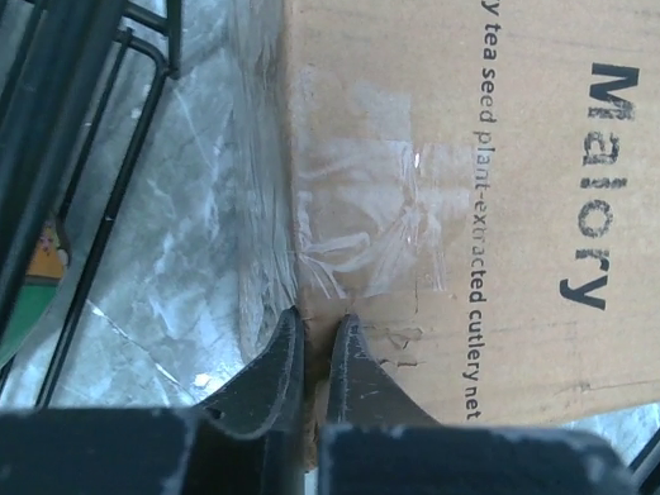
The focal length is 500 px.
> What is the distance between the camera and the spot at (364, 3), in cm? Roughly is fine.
13 centimeters
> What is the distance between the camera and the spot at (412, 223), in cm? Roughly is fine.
14 centimeters
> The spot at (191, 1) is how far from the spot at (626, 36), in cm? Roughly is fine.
17 centimeters
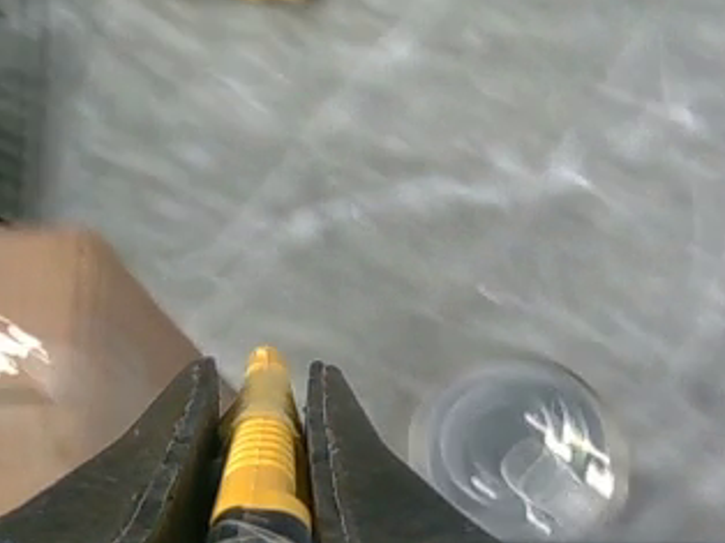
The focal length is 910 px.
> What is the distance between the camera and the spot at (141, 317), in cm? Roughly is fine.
27 centimeters
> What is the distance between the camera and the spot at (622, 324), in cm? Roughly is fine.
45 centimeters
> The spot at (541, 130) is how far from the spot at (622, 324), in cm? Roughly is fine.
11 centimeters
